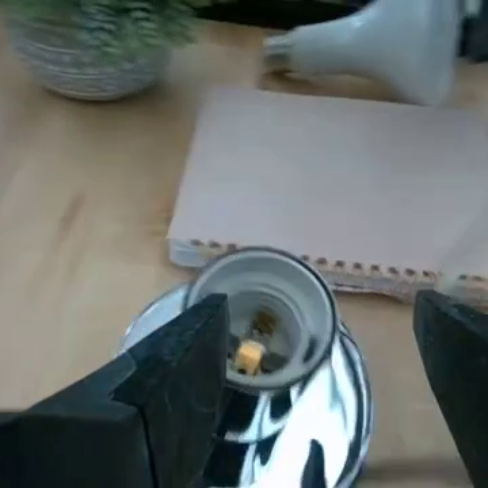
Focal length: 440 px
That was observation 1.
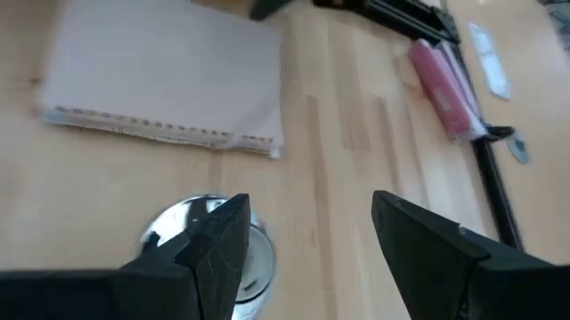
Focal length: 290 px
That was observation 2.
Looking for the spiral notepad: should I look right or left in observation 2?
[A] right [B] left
B
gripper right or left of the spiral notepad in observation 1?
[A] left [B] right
A
